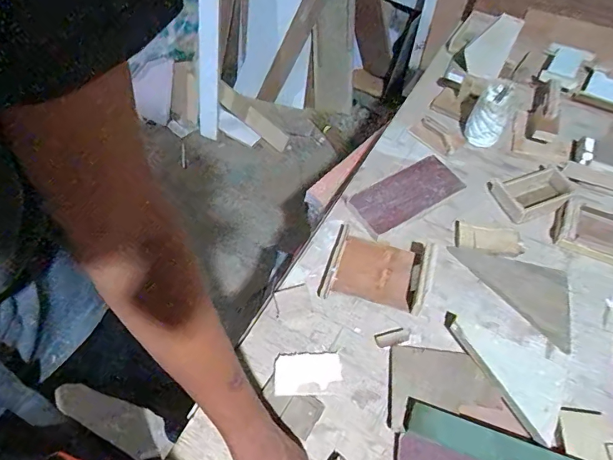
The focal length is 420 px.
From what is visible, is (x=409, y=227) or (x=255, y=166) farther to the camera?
(x=255, y=166)

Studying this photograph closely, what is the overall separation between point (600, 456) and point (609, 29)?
1293 mm

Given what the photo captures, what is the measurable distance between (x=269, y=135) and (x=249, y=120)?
0.404 ft

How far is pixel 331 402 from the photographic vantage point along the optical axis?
55.9 centimetres

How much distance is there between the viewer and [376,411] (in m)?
0.556

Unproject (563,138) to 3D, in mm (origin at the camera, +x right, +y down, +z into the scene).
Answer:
(487, -174, 797)

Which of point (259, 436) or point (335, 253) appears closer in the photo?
point (259, 436)

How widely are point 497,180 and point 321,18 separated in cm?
141.1

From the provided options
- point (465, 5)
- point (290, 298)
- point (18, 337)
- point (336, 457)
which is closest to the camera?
point (18, 337)

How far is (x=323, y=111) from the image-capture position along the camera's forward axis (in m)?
1.959

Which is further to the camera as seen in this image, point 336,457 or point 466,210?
point 466,210

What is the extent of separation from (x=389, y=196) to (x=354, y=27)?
5.009 feet

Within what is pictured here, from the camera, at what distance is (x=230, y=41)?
204.4 centimetres

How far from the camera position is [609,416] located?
0.539 m

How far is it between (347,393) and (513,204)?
42.9 cm

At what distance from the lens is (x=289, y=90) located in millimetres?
2004

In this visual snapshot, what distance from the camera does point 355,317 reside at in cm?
62.9

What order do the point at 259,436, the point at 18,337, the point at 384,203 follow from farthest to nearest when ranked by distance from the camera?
the point at 384,203, the point at 259,436, the point at 18,337

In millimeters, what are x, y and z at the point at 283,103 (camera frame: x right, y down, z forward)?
(-112, -610, 2032)

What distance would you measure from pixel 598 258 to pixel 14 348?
0.777 m

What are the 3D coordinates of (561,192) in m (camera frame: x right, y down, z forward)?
(0.447, -0.066, 0.738)

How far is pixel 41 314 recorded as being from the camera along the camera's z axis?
0.394 meters

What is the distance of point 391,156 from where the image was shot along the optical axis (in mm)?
805
